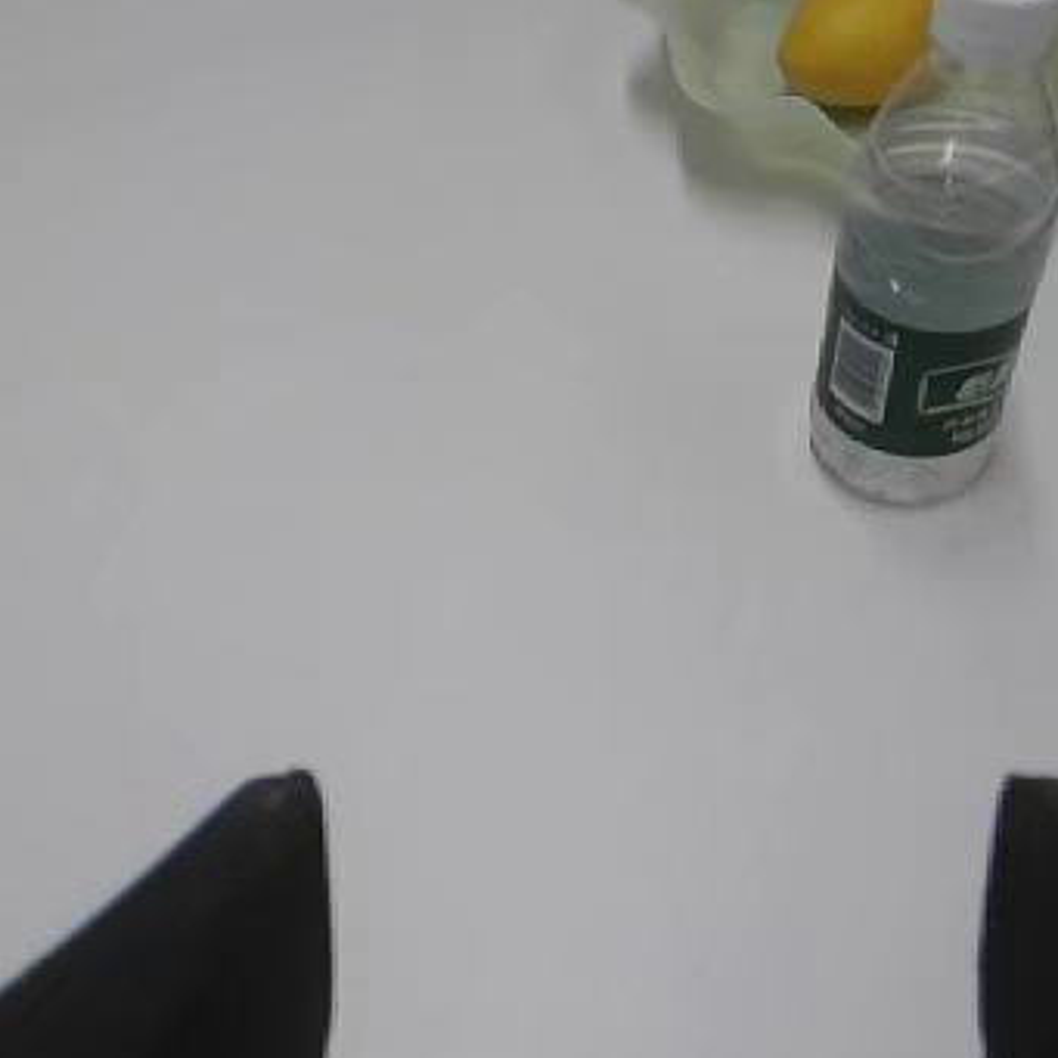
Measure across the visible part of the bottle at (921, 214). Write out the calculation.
Physical size ≈ 5.5 cm
Edges: (851, 197), (1047, 246)
Size in the image = sqrt((1047 - 851)^2 + (246 - 197)^2) = 202 px
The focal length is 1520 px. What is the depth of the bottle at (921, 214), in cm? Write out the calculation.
Distance from the camera = focal length * physical size / size in the image = 1520 * 5.5 / 202 = 41.4 cm
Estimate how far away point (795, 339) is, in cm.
53.2
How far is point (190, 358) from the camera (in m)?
0.52
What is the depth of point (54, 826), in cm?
40.4
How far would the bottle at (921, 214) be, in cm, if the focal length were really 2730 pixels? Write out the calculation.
Distance from the camera = focal length * physical size / size in the image = 2730 * 5.5 / 202 = 74.3 cm
